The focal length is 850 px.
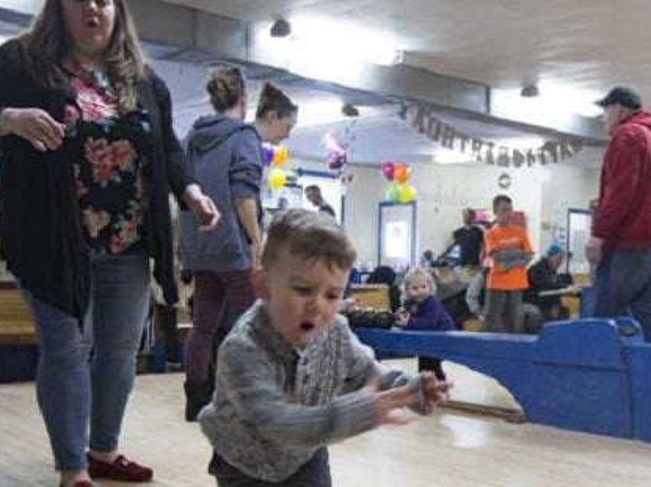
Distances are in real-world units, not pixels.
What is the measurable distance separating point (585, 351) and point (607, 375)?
154 mm

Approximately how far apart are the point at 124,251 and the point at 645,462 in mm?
2053

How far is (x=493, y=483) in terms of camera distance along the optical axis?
113 inches

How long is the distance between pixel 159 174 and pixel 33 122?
1.46 ft

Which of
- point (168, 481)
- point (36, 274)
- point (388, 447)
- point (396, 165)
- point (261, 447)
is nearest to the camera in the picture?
point (261, 447)

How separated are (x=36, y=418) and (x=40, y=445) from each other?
26.9 inches

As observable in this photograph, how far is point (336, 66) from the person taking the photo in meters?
8.84

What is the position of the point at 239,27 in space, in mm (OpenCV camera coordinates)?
(-688, -1853, 8085)

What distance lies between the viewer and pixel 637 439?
3.56 metres

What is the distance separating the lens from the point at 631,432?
3.59 meters

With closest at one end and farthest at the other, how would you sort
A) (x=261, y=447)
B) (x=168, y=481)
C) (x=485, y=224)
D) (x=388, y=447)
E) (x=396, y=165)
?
(x=261, y=447) < (x=168, y=481) < (x=388, y=447) < (x=485, y=224) < (x=396, y=165)

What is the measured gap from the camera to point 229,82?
386cm

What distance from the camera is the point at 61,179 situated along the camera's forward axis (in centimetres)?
251

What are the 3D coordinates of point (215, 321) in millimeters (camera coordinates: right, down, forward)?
(-461, 353, 3879)

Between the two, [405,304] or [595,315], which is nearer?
[595,315]

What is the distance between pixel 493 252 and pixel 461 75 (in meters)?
4.25

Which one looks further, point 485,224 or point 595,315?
point 485,224

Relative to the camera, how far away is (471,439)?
12.1 feet

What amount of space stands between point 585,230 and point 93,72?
15.6 m

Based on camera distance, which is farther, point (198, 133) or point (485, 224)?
point (485, 224)

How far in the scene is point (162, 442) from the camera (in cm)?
368

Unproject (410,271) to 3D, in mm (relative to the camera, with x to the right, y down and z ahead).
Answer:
(539, 179, 5389)

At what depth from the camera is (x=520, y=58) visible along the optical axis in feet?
28.6
